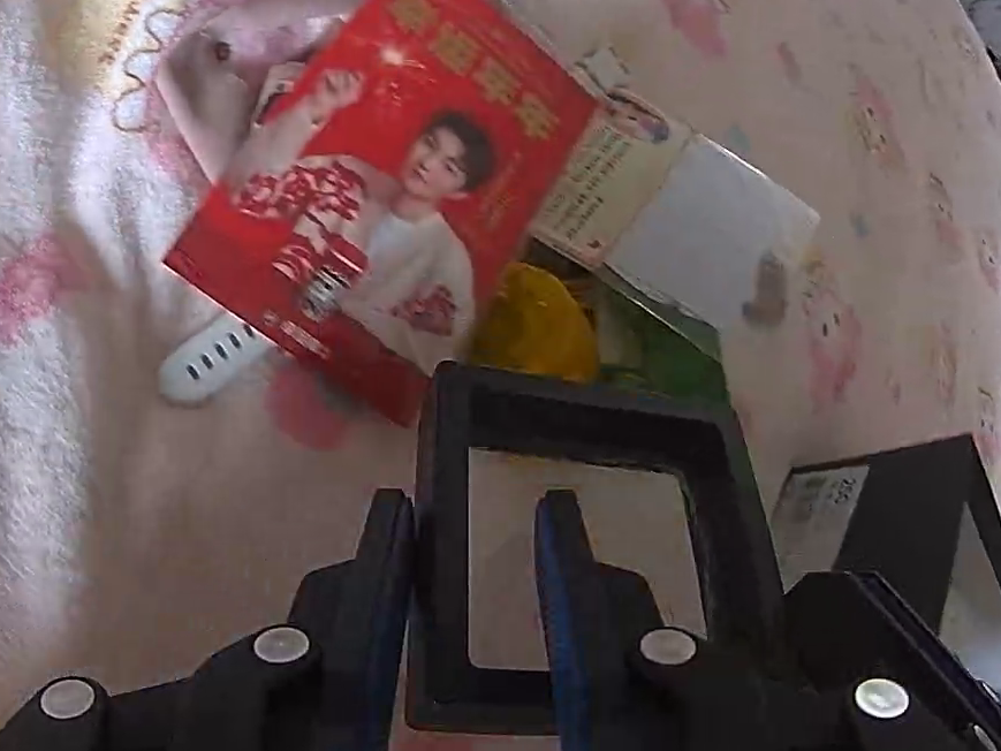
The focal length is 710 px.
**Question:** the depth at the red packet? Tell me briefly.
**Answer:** Estimated at 7.8 inches.

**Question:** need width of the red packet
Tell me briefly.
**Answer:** Approximately 3.3 inches.

